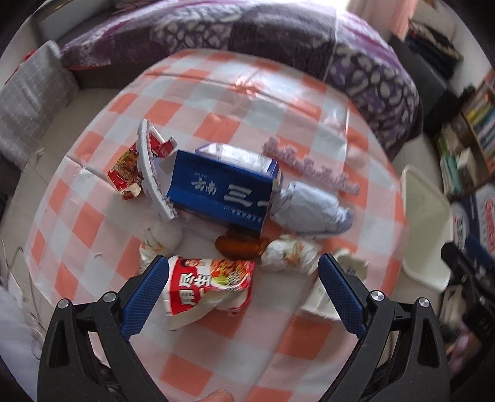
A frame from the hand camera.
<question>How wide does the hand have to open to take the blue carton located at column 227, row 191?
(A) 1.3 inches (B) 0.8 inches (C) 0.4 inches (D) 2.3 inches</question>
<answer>(D) 2.3 inches</answer>
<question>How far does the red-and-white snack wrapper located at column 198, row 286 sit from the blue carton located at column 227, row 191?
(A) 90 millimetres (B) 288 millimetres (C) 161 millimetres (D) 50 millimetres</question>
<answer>(A) 90 millimetres</answer>
